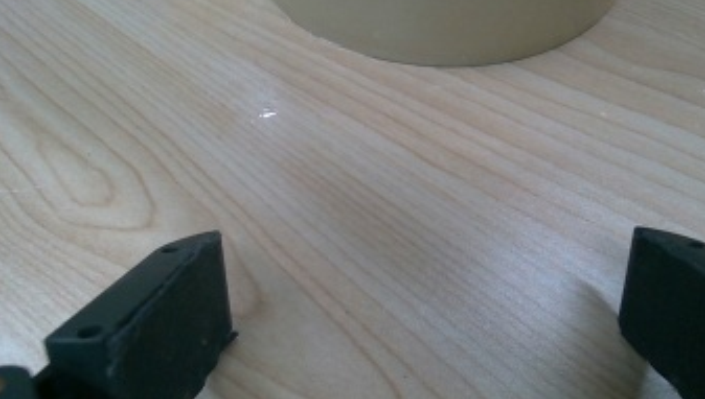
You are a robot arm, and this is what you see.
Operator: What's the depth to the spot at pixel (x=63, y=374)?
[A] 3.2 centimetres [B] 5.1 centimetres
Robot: [B] 5.1 centimetres
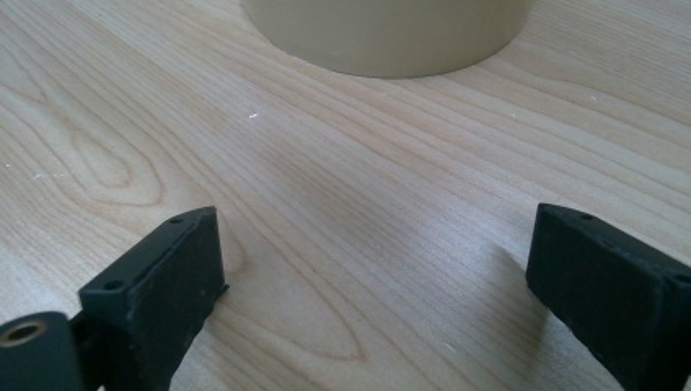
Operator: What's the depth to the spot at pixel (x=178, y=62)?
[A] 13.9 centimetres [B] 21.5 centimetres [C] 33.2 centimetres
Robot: [A] 13.9 centimetres
